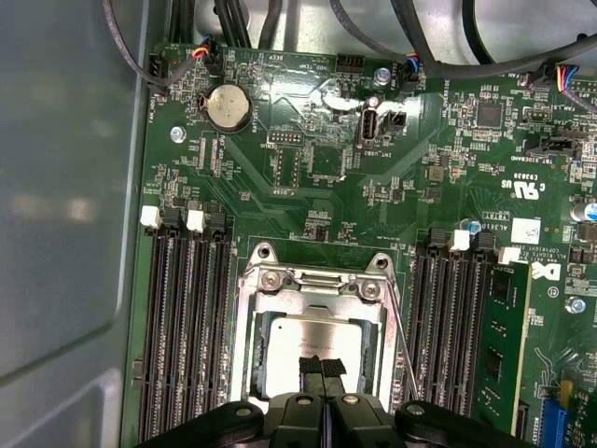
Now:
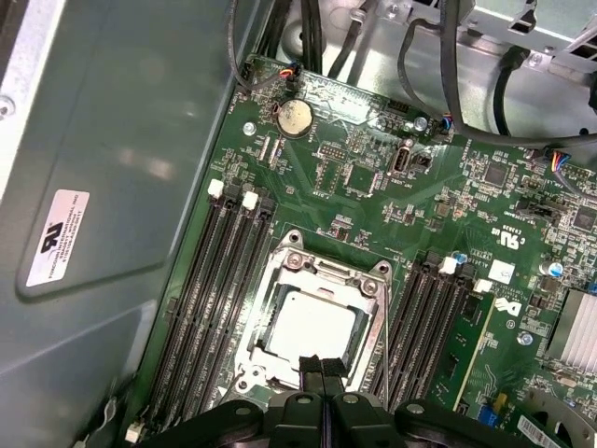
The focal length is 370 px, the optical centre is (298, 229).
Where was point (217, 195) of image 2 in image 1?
[155, 224]
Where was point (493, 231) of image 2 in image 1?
[504, 183]
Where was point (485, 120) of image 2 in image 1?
[460, 54]
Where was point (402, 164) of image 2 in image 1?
[372, 130]
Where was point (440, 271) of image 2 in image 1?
[452, 249]
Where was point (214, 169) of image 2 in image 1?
[148, 193]
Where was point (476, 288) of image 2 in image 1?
[501, 260]
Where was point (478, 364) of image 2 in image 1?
[527, 353]
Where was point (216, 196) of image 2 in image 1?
[154, 226]
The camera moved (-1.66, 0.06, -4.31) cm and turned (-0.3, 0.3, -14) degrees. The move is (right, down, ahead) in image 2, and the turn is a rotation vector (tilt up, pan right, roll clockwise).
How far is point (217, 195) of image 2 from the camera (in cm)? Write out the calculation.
Match in image 1: (155, 224)
Lens distortion: small
Corrected for the turn = (155, 224) rotated by (0.3, -0.3, 14) degrees = (158, 187)
Disparity in x = 158 - 217 = -59 px
Pixels from centre = 158 - 298 = -140 px
Depth = (focal length * move right - pixels from centre * move ahead) / disparity = (370 * (-1.66) - (-140) * (-4.31)) / (-59) = (-614.2 - 603.4) / (-59) = -1217.6 / (-59) = 20.6 cm
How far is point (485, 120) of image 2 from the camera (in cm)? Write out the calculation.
Match in image 1: (460, 54)
Lens distortion: small
Corrected for the turn = (460, 54) rotated by (0.3, -0.3, 14) degrees = (496, 96)
Disparity in y = 96 - 120 = -24 px
Pixels from centre = 96 - 229 = -133 px
Depth = (focal length * move down - pixels from centre * move ahead) / disparity = (370 * 0.06 - (-133) * (-4.31)) / (-24) = (22.2 - 573.23) / (-24) = -551.03 / (-24) = 23.0 cm
